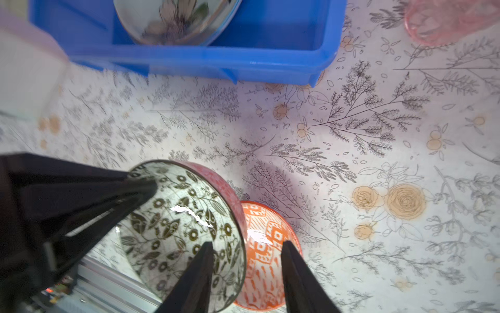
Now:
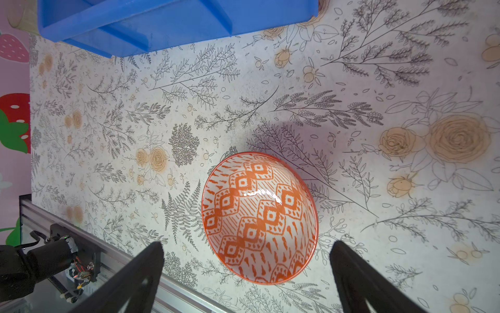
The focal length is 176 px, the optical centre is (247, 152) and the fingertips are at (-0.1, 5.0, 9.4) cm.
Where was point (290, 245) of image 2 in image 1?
[277, 274]
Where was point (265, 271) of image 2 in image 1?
[255, 298]
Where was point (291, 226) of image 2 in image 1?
[278, 258]
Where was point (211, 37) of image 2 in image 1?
[215, 78]
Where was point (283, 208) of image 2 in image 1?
[272, 241]
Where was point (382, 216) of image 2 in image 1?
[348, 253]
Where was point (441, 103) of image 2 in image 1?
[397, 173]
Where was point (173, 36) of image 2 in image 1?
[177, 70]
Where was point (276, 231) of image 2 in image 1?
[265, 260]
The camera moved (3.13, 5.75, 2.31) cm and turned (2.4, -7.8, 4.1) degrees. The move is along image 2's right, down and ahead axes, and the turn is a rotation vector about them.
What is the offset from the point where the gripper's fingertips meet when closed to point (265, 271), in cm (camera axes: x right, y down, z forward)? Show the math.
In image 1: (255, 298)
Lens distortion: small, but non-square pixels can throw off triangulation
Estimated depth ≈ 17.1 cm
Right of the camera ≈ 1.8 cm
Down from the camera ≈ 10.8 cm
From the fingertips = (right, down, depth) − fingertips = (1.8, 10.8, 17.1) − (-0.1, 5.0, 9.4) = (1.9, 5.8, 7.7) cm
Between the fingers? no
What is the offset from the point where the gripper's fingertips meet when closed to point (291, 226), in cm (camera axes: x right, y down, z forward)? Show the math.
In image 1: (278, 258)
Lens distortion: small, but non-square pixels can throw off triangulation
Estimated depth ≈ 19.0 cm
Right of the camera ≈ 4.8 cm
Down from the camera ≈ 7.5 cm
From the fingertips = (right, down, depth) − fingertips = (4.8, 7.5, 19.0) − (-0.1, 5.0, 9.4) = (4.9, 2.5, 9.6) cm
Between the fingers? no
